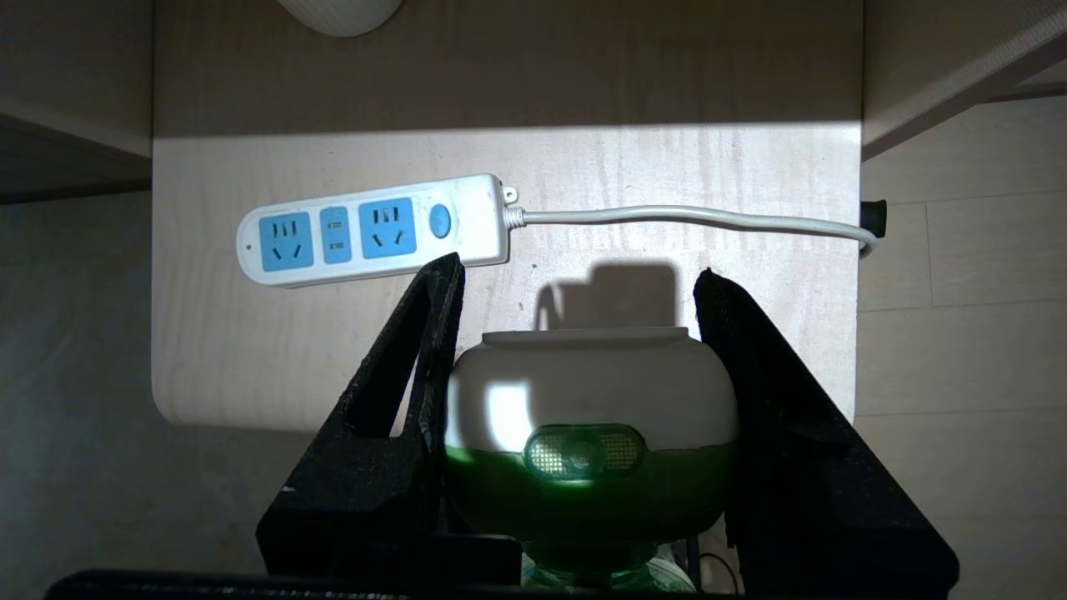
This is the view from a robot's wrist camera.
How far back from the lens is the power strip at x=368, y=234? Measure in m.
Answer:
It's 0.331 metres away.
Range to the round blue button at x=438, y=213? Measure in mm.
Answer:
Roughly 325 millimetres.
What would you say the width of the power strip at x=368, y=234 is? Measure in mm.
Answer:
Roughly 52 millimetres.
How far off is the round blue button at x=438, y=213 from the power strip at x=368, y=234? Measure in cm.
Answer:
My estimate is 4.6 centimetres.
